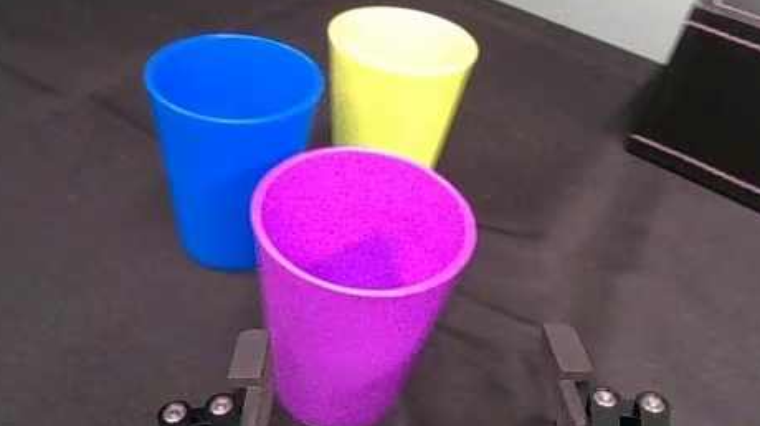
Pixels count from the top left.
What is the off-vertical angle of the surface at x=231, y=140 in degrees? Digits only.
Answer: 6
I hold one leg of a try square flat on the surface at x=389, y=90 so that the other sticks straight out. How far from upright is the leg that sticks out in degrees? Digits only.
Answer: 85
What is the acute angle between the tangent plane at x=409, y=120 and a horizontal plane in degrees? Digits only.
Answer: 84
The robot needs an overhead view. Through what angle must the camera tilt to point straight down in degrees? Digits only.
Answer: 50
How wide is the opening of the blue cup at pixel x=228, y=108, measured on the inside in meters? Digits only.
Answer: 0.061
